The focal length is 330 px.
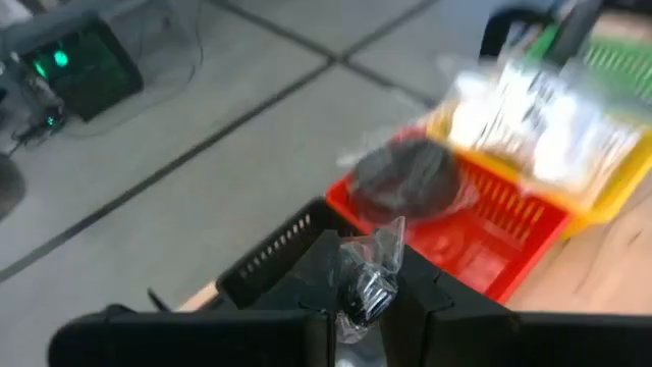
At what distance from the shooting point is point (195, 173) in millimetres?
1695

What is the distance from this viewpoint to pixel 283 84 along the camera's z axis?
204.1cm

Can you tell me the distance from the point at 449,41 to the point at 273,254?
2136mm

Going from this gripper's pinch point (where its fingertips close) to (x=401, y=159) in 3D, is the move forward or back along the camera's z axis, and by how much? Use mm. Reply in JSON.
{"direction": "forward", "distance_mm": 165}

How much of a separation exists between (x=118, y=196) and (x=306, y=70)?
1.286 m

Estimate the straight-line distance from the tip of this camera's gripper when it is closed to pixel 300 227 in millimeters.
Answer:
177

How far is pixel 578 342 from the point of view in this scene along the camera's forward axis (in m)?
0.035

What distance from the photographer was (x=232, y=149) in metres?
1.759

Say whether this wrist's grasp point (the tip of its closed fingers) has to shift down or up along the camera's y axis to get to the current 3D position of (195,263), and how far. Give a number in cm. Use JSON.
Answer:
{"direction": "down", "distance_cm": 29.9}

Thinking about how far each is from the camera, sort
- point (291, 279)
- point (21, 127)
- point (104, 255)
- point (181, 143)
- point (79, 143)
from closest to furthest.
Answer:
point (291, 279), point (104, 255), point (181, 143), point (79, 143), point (21, 127)

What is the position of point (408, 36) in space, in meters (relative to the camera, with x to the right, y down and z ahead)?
(0.520, -0.976, 2.133)

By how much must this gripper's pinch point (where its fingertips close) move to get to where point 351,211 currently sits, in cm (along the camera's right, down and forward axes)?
(1.2, 0.4, 19.2)

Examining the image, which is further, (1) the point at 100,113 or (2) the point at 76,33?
(1) the point at 100,113

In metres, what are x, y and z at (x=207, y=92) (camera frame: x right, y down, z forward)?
(-0.794, -0.619, 2.161)

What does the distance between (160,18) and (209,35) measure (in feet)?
2.079

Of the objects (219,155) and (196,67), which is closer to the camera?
(219,155)

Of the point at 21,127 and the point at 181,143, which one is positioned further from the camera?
the point at 21,127

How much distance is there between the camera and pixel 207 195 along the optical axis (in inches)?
62.45

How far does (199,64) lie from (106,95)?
661 millimetres

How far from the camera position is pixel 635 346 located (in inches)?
1.40

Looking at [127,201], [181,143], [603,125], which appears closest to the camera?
[603,125]

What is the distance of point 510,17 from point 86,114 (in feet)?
8.550

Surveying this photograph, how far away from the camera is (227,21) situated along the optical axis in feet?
9.103

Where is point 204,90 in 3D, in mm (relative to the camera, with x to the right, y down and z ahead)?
(-824, -641, 2188)

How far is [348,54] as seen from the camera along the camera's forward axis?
212.0 centimetres

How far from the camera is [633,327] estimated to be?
35 millimetres

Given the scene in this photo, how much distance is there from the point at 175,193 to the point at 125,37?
1947 mm
